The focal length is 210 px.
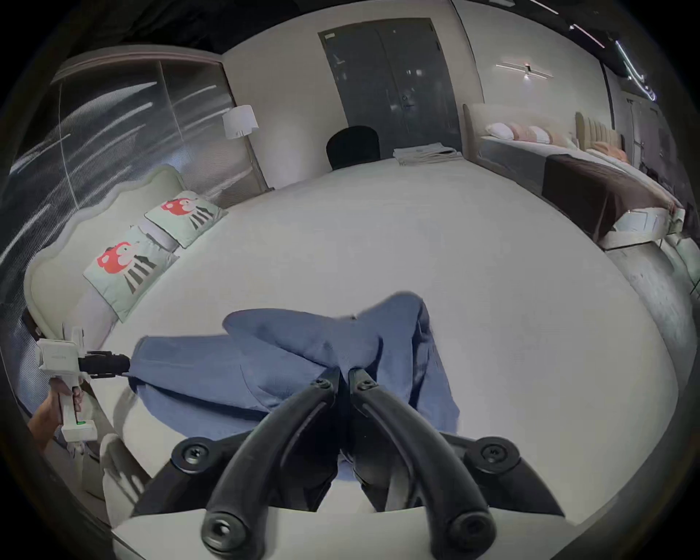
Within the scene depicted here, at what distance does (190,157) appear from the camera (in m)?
1.35

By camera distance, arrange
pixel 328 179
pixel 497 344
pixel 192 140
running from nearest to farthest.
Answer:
pixel 497 344, pixel 328 179, pixel 192 140

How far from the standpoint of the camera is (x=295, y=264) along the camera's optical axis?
38.5 cm

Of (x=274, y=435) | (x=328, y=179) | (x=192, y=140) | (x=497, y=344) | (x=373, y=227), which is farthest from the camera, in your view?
(x=192, y=140)

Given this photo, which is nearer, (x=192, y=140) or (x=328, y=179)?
(x=328, y=179)

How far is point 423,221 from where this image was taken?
1.273 ft

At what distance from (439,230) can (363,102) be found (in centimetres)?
261.8

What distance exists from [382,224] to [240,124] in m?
2.20

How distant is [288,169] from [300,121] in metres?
0.67

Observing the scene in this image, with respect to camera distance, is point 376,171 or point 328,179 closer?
point 376,171

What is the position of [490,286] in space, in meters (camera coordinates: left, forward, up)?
(-0.180, 0.226, -0.006)

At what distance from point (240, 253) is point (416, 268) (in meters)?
0.46

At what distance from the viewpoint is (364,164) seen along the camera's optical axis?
1.11 meters

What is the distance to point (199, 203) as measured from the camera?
3.342 ft

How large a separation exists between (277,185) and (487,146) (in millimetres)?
2729

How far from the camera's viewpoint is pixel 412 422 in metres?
0.06

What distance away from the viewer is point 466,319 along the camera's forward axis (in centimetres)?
20.3

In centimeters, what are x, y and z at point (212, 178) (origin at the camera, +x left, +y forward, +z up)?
(142.7, 166.1, 106.5)

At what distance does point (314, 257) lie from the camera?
385mm

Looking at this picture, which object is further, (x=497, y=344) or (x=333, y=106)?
(x=333, y=106)

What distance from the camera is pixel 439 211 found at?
0.41m

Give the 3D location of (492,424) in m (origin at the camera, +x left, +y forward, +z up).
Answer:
(-0.117, 0.116, -0.118)

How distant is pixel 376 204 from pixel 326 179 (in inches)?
23.36
